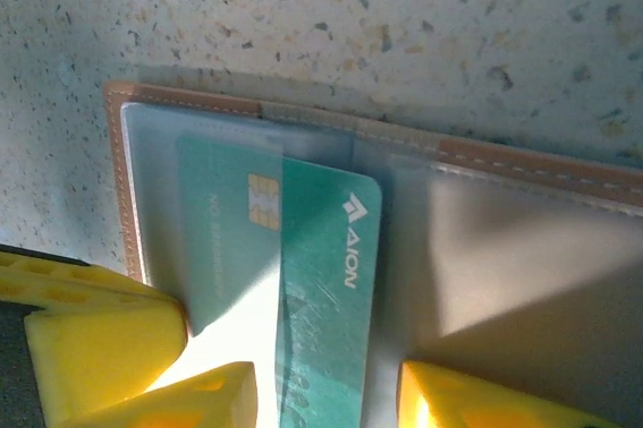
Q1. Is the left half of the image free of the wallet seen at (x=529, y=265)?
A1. yes

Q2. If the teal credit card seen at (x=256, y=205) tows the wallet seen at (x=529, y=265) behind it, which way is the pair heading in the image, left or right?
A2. left

